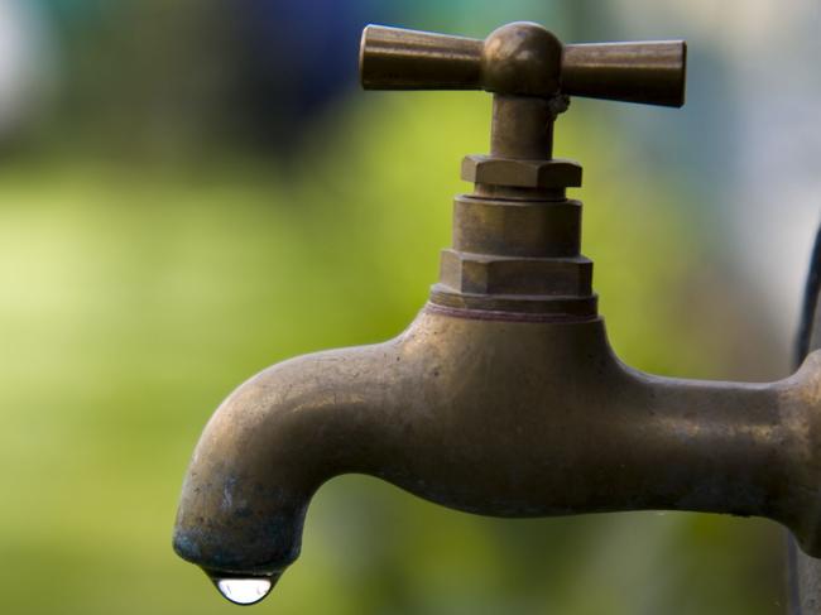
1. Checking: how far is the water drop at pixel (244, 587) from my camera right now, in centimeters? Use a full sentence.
Looking through the camera, the water drop at pixel (244, 587) is about 35.4 centimeters away.
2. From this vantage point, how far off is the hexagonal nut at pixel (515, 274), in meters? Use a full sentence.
The camera sees the hexagonal nut at pixel (515, 274) at a depth of 0.340 meters.
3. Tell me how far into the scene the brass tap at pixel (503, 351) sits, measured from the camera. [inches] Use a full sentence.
From the lens, the brass tap at pixel (503, 351) is about 13.3 inches away.
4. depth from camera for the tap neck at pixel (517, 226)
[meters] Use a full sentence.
The distance between the lens and the tap neck at pixel (517, 226) is 0.340 meters.
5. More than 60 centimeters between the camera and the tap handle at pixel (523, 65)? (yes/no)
No
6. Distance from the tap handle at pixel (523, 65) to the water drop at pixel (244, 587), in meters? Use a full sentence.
The Euclidean distance from the water drop at pixel (244, 587) to the tap handle at pixel (523, 65) measures 0.111 meters.
